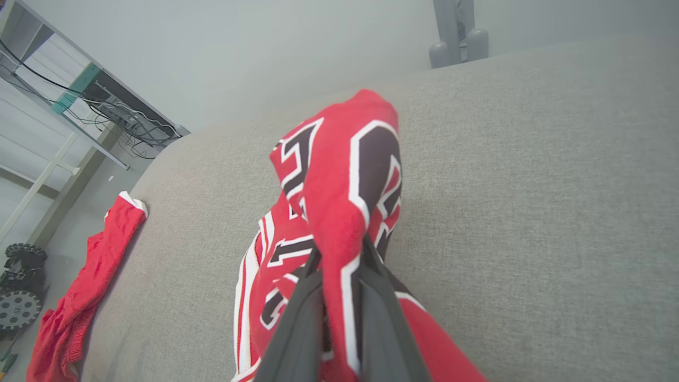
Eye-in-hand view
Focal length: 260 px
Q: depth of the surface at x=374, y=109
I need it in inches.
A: approx. 3.6 in
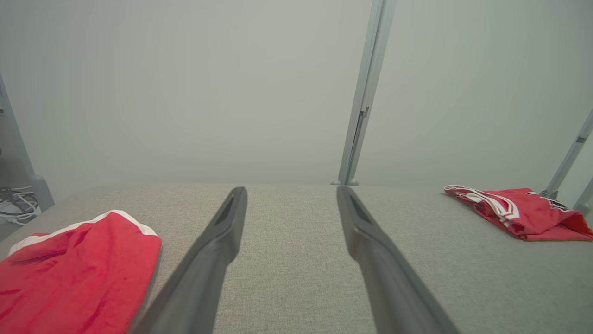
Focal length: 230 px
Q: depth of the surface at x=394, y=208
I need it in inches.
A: approx. 16.0 in
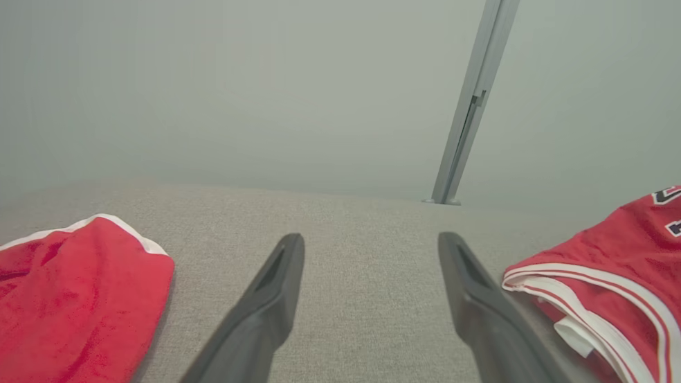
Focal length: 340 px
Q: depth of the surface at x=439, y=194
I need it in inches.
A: approx. 31.8 in
